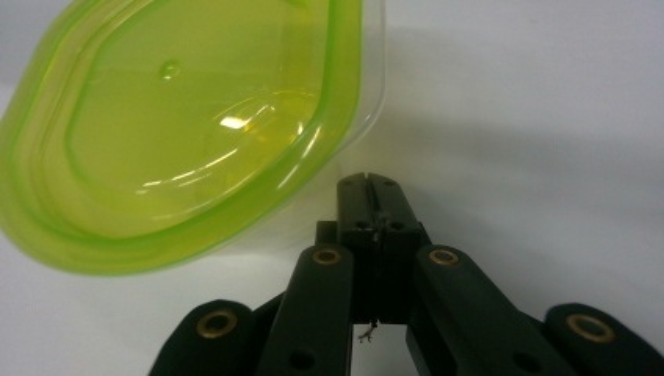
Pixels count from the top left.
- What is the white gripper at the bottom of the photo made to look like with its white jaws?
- The gripper is black, not white.
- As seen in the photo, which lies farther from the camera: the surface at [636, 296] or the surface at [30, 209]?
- The surface at [30, 209]
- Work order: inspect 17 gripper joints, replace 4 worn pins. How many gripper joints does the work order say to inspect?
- 17 gripper joints
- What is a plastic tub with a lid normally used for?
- It is normally used for storing food or other small items.
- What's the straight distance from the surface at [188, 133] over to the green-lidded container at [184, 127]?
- 0.6 cm
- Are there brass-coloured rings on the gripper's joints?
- Yes, there are.
